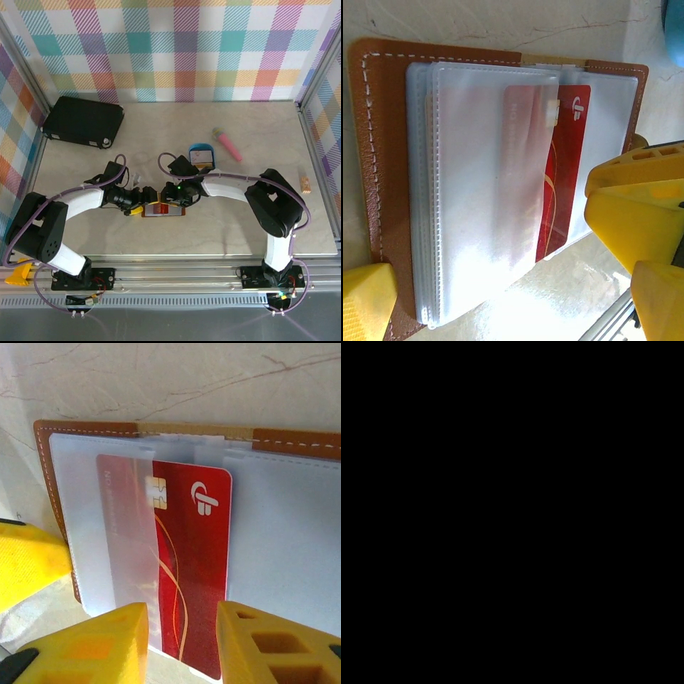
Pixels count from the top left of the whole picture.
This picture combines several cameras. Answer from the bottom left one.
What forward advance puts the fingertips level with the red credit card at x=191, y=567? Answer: Looks like 14 mm.
